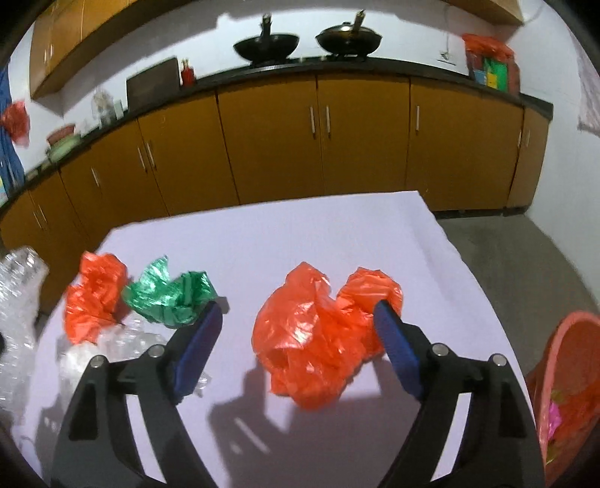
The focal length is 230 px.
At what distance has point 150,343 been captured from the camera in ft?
0.418

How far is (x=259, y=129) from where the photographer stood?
802mm

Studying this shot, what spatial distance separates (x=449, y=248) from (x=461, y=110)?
95.8cm

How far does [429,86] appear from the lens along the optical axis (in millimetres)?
661

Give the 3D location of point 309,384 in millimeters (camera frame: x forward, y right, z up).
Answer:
(111, 6, -77)

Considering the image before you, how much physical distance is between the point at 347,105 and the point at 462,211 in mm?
918

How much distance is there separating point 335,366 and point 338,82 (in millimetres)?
891

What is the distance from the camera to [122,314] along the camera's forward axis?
0.667 feet

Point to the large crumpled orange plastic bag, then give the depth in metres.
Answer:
[319, 338], 0.115 metres

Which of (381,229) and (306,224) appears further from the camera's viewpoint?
(306,224)

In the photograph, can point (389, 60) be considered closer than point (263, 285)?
No

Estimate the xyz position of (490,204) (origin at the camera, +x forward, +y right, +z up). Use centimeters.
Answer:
(99.9, 113.6, 24.6)

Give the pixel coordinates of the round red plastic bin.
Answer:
(574,360)

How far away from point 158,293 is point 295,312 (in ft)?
0.477

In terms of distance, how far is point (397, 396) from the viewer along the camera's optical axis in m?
0.126

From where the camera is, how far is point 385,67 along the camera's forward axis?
62.9 cm

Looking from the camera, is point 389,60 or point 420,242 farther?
point 389,60

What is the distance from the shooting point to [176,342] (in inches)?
2.92

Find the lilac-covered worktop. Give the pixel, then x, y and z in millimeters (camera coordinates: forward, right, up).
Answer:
[300,233], at (287, 2, 15)

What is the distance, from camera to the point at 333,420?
0.394ft
